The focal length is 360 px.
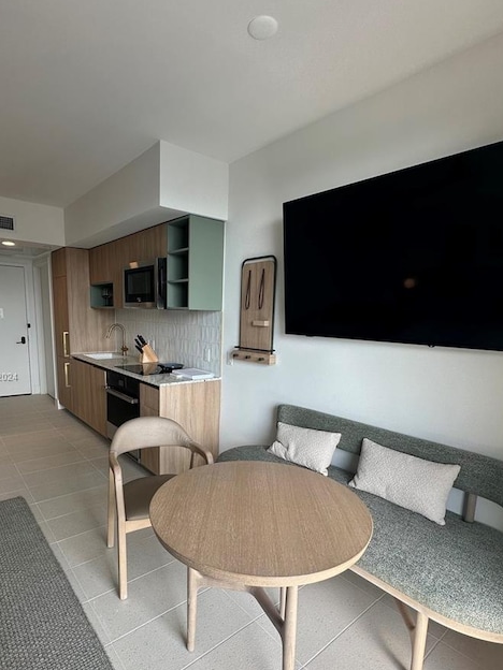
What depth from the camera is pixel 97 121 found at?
8.50ft

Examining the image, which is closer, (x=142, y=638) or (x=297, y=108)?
(x=142, y=638)

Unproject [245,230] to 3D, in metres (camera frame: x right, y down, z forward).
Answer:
(-0.07, -0.82, 3.13)

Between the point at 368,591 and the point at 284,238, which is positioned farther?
the point at 284,238

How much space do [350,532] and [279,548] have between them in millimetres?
290

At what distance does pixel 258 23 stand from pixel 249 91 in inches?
20.5

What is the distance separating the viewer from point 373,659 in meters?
1.52

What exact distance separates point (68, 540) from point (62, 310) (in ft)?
11.2

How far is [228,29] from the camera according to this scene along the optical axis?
1.82 m

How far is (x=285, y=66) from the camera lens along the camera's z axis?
208 centimetres

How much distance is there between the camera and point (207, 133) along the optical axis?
278cm

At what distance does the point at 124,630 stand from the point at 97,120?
3.07 meters

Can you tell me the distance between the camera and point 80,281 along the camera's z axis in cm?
476

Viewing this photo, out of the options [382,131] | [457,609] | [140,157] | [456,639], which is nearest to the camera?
[457,609]

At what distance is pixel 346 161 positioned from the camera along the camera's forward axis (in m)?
2.48

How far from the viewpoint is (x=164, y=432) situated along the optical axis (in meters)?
2.14

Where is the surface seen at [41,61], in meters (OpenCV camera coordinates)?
(-1.11, -1.40, 2.00)

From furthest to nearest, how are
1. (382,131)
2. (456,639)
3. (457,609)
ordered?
(382,131)
(456,639)
(457,609)

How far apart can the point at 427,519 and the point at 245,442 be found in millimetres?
1637

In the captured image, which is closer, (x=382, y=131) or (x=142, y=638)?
(x=142, y=638)

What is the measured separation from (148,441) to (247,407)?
1171 mm

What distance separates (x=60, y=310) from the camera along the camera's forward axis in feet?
16.1

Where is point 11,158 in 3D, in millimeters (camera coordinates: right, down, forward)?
(-2059, -1470, 3136)
